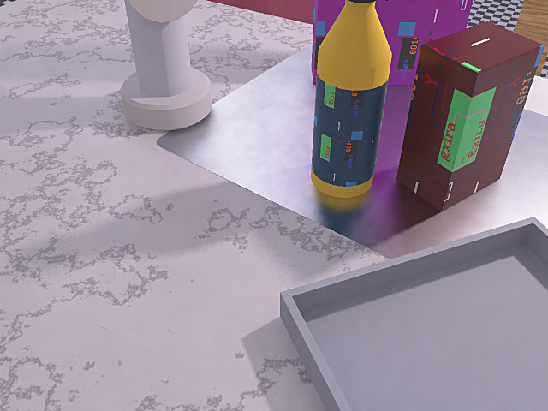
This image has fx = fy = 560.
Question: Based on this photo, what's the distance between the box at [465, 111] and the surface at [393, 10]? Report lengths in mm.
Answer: 262 millimeters

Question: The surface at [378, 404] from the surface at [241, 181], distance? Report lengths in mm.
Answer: 286 millimeters

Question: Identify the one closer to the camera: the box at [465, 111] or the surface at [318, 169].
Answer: the box at [465, 111]

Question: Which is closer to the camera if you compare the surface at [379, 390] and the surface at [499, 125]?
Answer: the surface at [379, 390]

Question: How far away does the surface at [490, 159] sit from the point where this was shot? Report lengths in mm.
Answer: 574 millimeters

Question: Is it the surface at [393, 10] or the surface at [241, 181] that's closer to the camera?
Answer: the surface at [241, 181]

